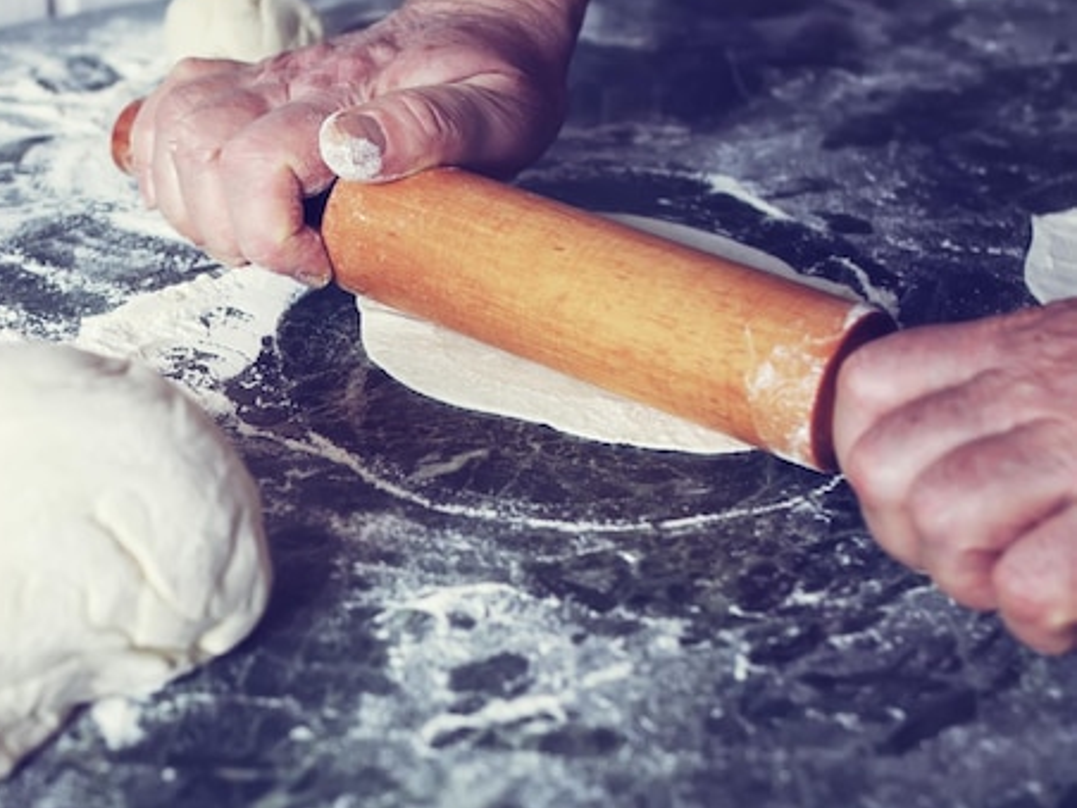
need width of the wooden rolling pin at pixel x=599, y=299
roughly 6.2 centimetres
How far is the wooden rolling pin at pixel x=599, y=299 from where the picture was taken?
roughly 104.3 centimetres
